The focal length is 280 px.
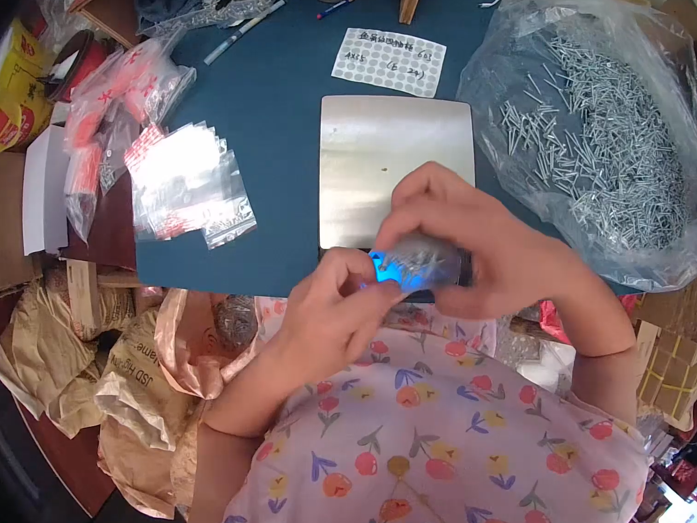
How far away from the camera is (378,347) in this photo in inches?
12.52

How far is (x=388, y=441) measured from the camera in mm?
207

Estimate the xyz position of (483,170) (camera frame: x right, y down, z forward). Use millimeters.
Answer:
(153, -105, 288)

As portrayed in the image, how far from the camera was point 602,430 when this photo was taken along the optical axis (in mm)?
129

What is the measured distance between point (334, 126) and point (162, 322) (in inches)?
15.67

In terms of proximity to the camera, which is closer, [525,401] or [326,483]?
[326,483]

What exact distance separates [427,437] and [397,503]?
66mm

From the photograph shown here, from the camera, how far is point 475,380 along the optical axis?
275 mm

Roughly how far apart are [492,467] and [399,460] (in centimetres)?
7.9

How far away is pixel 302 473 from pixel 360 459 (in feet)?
0.160

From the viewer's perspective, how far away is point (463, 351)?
1.023ft

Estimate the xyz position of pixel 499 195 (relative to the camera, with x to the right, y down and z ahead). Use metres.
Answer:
(0.174, -0.077, 0.290)

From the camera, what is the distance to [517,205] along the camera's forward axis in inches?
11.58

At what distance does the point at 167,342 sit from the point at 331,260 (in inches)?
15.02

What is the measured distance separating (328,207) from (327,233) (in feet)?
0.081

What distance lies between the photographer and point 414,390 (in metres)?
0.239

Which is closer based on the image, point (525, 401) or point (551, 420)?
point (551, 420)

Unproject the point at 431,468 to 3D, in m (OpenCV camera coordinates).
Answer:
(0.062, 0.169, 0.179)

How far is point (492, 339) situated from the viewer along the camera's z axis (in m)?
0.423

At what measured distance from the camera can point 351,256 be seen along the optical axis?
0.192m
